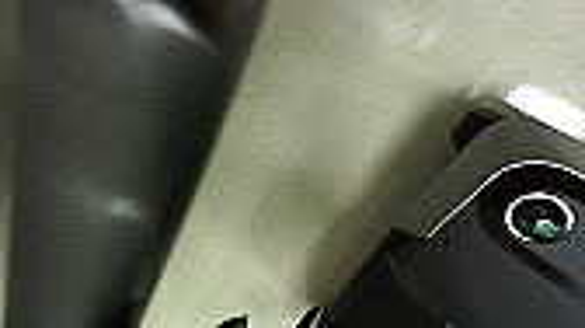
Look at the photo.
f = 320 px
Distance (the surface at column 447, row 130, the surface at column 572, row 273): 0.313 m
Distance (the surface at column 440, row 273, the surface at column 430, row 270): 0.012 m
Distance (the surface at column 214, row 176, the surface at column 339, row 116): 0.382 m
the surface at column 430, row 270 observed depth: 0.389 m
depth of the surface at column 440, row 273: 0.384 m
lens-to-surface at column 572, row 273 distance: 0.318 m
